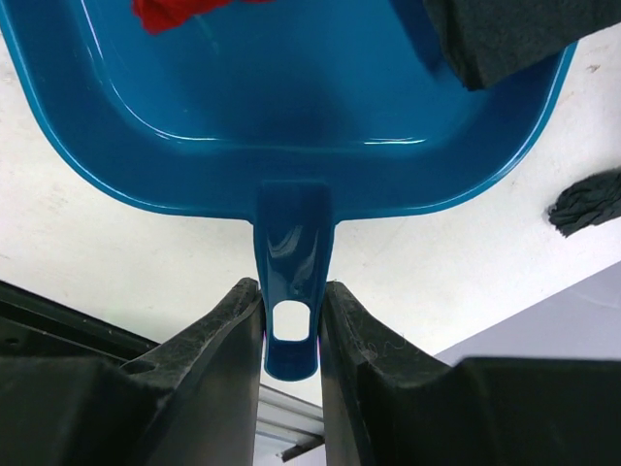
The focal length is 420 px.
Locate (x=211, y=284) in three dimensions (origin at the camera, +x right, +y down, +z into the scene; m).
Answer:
(-0.057, 0.029, 0.238)

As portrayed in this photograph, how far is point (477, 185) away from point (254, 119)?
60 mm

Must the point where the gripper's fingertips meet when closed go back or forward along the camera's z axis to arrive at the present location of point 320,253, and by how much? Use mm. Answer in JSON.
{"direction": "back", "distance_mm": 39}

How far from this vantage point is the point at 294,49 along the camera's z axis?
10.7 centimetres

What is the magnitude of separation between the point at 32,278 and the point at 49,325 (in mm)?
38

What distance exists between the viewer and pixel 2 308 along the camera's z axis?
206 millimetres

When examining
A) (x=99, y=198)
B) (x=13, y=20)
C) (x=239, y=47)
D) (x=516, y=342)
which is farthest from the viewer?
(x=516, y=342)

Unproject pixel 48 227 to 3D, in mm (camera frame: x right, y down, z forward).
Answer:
(-116, -2, 182)

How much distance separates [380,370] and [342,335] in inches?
1.03

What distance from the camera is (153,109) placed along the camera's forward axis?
11.1 centimetres

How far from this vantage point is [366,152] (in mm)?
118

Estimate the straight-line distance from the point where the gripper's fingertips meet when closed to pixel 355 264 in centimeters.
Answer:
11.5

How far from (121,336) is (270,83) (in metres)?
0.202

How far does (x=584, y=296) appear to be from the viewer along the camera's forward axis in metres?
0.384

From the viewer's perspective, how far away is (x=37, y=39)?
0.285 ft

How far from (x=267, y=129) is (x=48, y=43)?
54mm

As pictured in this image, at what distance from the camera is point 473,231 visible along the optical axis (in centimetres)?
26.6

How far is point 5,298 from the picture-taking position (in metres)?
0.204

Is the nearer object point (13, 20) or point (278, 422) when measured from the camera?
point (13, 20)

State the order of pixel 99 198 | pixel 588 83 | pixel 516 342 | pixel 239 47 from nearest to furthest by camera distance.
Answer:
pixel 239 47 → pixel 99 198 → pixel 588 83 → pixel 516 342

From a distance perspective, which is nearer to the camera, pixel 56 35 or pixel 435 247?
pixel 56 35

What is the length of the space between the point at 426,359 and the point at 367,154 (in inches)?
2.39

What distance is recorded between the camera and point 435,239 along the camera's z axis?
0.262 m

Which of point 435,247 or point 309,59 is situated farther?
point 435,247

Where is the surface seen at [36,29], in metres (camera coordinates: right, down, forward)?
(-0.058, -0.043, 0.087)

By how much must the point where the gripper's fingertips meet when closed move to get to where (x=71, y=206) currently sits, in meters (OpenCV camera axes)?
(-0.096, -0.029, 0.028)

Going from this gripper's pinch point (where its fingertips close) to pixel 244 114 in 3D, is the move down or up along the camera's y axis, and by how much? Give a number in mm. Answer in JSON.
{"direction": "up", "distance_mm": 50}
